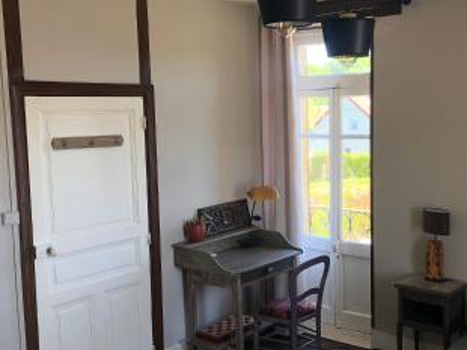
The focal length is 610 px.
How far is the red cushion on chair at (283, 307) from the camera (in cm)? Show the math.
Edges: (261, 311), (316, 307)
Real size ≈ 39.0 cm
Apparent size = √((316 − 261)² + (311 − 307)²) = 55 px
Depth = focal length × real size ÷ apparent size = 610 × 39.0 ÷ 55 = 432.5 cm
